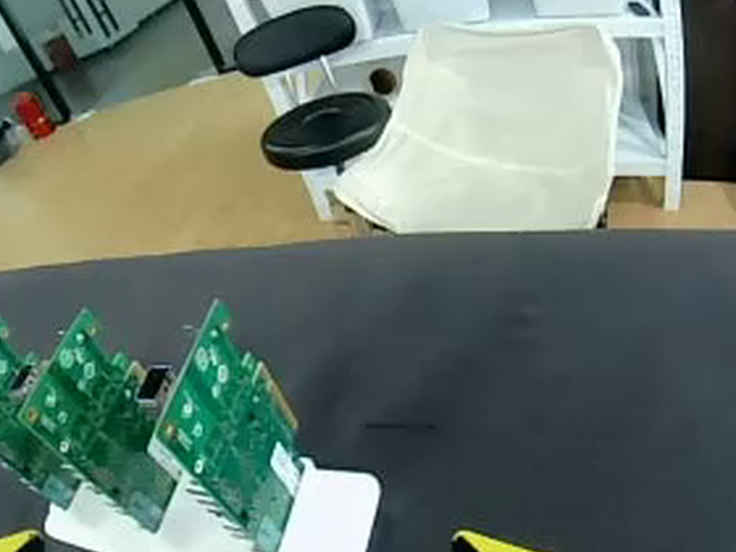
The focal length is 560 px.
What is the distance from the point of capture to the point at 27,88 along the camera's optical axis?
360.8 cm

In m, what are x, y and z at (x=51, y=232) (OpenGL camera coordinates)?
(-1.548, 0.255, -2.433)

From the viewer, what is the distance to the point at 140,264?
540 mm

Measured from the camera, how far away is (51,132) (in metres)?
3.825

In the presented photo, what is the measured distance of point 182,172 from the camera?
2452 millimetres

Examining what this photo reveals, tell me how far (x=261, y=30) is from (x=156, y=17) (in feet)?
8.053

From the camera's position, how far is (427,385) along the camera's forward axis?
33.7 centimetres

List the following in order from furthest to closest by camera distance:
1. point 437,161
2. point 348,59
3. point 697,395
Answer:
point 348,59 > point 437,161 > point 697,395

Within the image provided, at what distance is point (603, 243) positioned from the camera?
0.389 m

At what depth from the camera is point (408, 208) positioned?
1167 mm

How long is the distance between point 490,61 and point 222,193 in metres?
1.348

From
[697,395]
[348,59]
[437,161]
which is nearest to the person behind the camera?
[697,395]

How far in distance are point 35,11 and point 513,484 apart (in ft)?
13.931

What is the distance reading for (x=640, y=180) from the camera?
1.546m

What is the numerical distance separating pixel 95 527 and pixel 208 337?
0.678 ft

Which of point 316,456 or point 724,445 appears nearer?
point 724,445

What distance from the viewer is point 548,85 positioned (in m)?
1.097

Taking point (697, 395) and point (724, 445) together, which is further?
point (697, 395)

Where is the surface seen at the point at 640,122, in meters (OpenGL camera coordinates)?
(0.815, 0.469, -1.464)

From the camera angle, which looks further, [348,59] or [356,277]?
[348,59]

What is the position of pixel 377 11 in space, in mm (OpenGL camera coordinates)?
(49, 705, -1364)

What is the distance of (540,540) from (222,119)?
2.896 meters

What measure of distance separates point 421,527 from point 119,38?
390.2 centimetres
